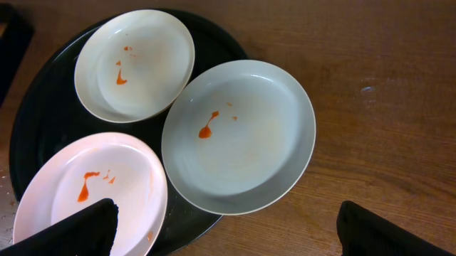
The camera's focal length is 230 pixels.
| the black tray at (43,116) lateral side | left |
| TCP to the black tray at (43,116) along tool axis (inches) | 10.1 |
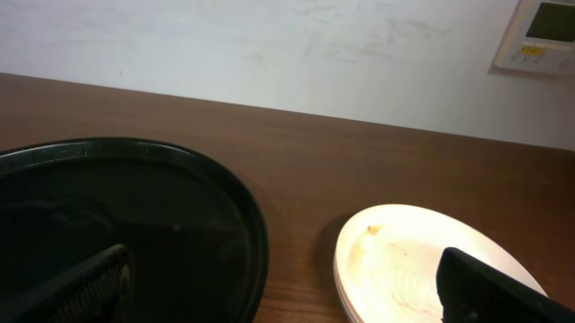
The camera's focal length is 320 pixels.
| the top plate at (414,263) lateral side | right |
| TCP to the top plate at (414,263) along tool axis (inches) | 6.7 |
